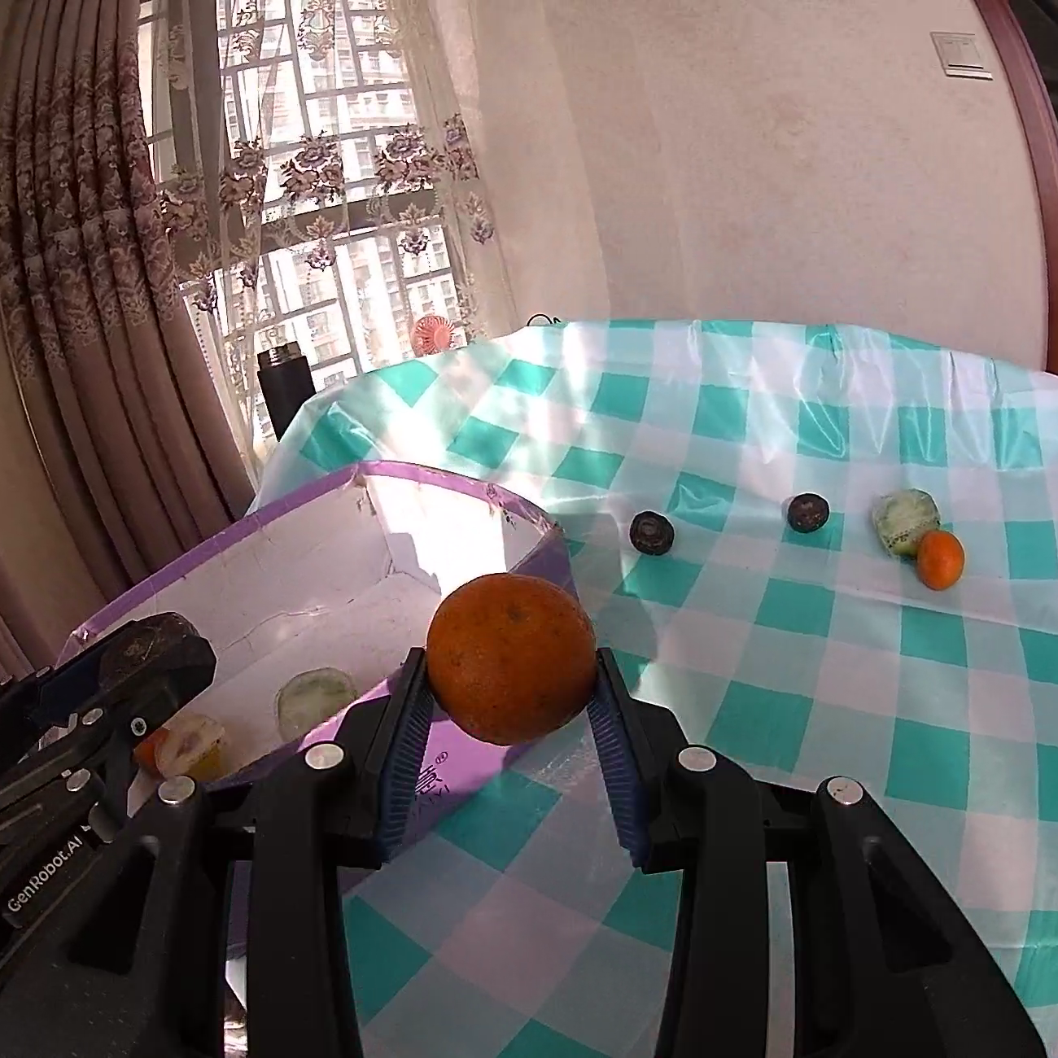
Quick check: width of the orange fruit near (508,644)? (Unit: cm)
3.8 centimeters

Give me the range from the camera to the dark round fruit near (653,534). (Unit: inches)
16.1 inches

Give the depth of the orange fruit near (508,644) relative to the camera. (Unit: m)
0.103 meters

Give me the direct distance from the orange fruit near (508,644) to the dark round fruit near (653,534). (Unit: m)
0.330 meters

